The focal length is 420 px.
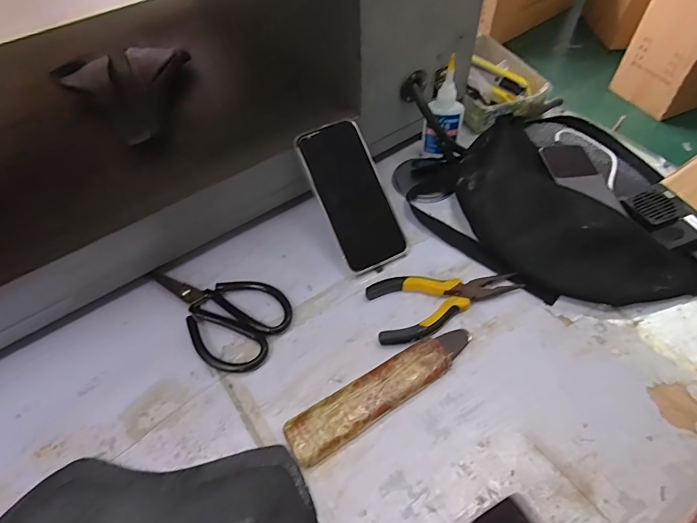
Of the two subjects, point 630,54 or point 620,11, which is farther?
point 620,11

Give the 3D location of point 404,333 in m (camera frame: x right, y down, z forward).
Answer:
(0.053, 0.069, 0.404)

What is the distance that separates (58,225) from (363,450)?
0.53 metres

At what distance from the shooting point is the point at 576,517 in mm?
321

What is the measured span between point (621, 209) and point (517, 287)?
0.13 meters

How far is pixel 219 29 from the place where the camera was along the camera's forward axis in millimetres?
636

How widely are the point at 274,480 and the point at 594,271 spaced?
1.179 ft

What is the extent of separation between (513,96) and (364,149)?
278 millimetres

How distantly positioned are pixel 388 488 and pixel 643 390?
0.24 metres

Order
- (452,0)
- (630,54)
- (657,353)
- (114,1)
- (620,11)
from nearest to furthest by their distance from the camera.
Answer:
(657,353) → (452,0) → (114,1) → (630,54) → (620,11)

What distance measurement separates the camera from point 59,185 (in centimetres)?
57.8

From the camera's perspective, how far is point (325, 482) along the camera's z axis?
341 mm

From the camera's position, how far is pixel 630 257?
0.43 m

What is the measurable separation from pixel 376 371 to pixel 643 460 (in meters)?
0.22

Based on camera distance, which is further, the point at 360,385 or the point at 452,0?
the point at 452,0

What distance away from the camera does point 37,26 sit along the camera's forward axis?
0.72 metres

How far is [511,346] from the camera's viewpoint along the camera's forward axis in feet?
1.33

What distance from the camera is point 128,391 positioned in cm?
39.5

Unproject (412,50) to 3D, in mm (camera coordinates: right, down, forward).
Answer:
(73, -240, 480)

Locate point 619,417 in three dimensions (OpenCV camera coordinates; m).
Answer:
(0.231, 0.133, 0.364)

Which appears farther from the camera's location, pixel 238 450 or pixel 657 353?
pixel 657 353

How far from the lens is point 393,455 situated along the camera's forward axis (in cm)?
35.2

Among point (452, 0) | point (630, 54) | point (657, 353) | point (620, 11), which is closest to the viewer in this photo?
point (657, 353)
